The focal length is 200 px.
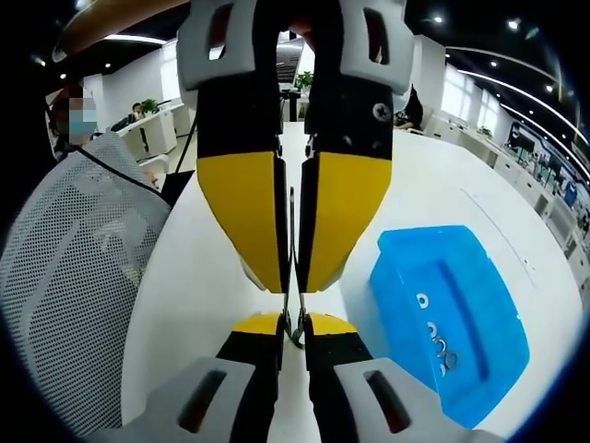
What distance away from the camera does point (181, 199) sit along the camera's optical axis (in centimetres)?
26.2

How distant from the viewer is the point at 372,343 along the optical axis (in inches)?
4.86

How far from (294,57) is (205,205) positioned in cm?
73.0

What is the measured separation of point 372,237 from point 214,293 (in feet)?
0.577

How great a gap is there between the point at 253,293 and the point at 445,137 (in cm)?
357.1

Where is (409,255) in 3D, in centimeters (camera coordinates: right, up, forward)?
(10.3, -2.7, 15.6)

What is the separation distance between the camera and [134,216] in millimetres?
180

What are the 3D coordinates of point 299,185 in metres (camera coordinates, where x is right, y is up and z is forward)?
(0.004, 0.062, 0.292)

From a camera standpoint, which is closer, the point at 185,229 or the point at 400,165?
the point at 185,229

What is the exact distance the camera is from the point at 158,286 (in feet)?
0.499

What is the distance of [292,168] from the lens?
0.337 meters

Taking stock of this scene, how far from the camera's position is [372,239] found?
0.209 meters

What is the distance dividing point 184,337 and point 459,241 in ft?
0.901

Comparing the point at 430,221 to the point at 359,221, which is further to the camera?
the point at 430,221

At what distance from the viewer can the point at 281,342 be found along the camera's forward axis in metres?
0.085

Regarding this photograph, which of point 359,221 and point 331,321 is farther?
point 331,321

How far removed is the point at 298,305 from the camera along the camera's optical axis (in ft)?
0.497

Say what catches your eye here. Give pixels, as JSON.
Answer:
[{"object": "thin tweezers", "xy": [293, 278]}]
